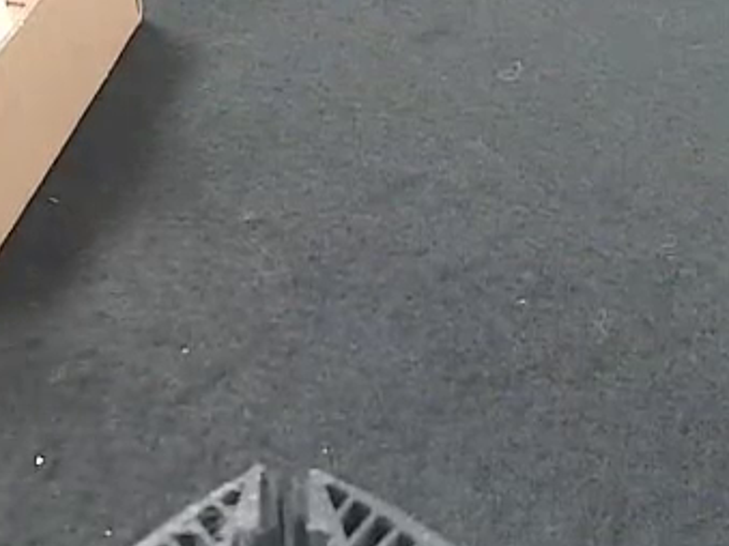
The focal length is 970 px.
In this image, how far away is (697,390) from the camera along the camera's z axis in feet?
0.817

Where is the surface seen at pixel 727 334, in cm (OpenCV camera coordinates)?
(9.7, 1.7, 26.2)

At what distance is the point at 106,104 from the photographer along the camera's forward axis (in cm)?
32.2

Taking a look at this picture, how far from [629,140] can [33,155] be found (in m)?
0.184

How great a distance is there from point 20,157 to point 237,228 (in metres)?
0.065

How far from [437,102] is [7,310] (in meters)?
0.153

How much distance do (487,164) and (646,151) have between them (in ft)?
0.169

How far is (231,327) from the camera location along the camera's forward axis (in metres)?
0.259

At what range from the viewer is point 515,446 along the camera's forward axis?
0.235 metres

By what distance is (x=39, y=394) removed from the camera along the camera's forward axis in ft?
0.793

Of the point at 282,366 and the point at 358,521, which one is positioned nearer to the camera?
the point at 358,521

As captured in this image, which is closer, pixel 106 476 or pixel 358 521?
pixel 358 521

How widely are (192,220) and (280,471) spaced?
3.58 inches

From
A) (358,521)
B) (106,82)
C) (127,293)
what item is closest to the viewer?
(358,521)

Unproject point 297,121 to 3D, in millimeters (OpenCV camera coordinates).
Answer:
(-22, -49, 320)

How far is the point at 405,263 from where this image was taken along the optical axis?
277mm

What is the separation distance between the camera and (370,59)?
344 millimetres

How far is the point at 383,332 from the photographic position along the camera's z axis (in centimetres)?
25.9

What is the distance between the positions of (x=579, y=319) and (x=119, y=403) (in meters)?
0.123

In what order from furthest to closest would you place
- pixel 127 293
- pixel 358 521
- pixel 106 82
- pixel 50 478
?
pixel 106 82, pixel 127 293, pixel 50 478, pixel 358 521

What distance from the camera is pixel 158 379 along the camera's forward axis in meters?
0.246

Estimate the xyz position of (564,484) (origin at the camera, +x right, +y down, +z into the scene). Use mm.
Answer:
(48, 50, 228)

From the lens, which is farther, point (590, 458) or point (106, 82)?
point (106, 82)
